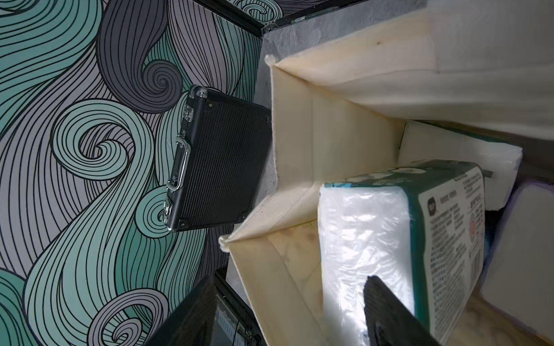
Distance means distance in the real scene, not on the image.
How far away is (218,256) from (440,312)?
2.411ft

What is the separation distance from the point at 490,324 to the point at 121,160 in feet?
2.16

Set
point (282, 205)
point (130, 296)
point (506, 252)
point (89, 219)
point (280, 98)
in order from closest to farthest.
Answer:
point (280, 98) < point (282, 205) < point (506, 252) < point (89, 219) < point (130, 296)

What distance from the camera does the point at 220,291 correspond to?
0.73m

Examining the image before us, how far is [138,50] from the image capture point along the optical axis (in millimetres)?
509

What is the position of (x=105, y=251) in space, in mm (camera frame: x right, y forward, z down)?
(-403, 558, 171)

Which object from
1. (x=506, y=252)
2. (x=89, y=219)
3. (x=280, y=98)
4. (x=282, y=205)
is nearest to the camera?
(x=280, y=98)

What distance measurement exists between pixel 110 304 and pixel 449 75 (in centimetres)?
77.4

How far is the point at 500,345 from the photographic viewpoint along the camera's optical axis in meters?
0.18

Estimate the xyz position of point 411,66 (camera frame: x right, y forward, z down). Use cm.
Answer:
(6.0, 9.7, -4.4)

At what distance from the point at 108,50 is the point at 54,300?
0.51m

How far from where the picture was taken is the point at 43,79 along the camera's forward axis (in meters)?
0.43

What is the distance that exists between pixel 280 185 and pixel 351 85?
0.223 feet

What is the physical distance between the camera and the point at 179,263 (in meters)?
0.69

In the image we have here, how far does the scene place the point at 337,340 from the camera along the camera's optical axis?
5.39 inches

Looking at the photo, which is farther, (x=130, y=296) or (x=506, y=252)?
(x=130, y=296)

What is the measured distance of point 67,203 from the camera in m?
0.50

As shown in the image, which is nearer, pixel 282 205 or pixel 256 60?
pixel 282 205

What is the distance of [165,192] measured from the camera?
0.61m

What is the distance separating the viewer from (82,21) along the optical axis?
1.447 feet

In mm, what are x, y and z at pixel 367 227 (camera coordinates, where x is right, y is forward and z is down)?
(46, 114, 25)

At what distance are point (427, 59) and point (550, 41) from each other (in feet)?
0.11
